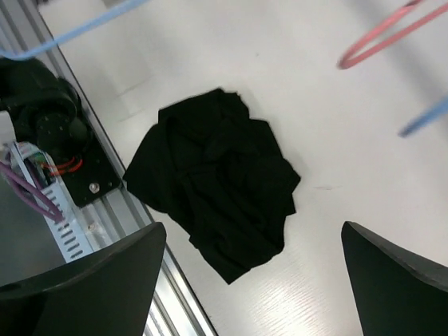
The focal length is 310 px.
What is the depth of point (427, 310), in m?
0.078
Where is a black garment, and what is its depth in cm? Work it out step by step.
Location: (210, 167)
Edges: (158, 119), (282, 235)
Size in the image = √((282 − 158)² + (235 − 119)²) = 170 px
Actual size ≈ 23.1 cm
Depth = focal length × actual size ÷ size in the image = 310 × 23.1 ÷ 170 = 42.1 cm
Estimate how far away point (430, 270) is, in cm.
8.9
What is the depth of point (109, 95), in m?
0.480
